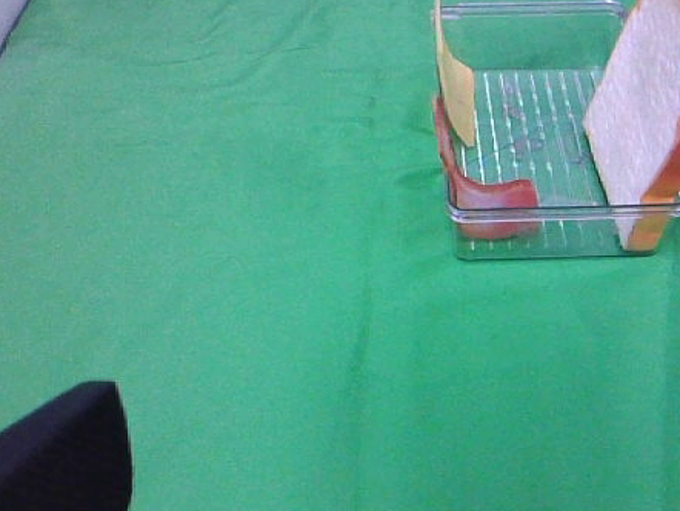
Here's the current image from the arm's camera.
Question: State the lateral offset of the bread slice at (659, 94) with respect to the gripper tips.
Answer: 12.5 centimeters to the right

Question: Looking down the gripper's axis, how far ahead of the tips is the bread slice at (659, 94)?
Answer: about 29.6 centimeters

